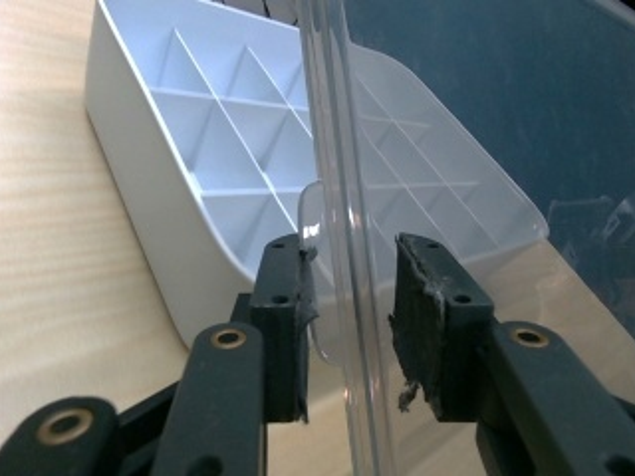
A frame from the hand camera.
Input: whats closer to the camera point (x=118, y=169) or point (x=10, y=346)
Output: point (x=10, y=346)
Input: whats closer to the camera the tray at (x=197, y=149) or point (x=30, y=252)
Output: point (x=30, y=252)
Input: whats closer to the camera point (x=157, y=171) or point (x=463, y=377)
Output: point (x=463, y=377)
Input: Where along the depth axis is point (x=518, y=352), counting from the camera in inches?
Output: 2.6
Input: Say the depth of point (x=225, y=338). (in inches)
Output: 2.8
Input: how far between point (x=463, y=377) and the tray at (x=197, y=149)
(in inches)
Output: 9.6
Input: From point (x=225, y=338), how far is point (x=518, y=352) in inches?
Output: 1.8
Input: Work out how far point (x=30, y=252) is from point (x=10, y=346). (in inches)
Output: 1.9
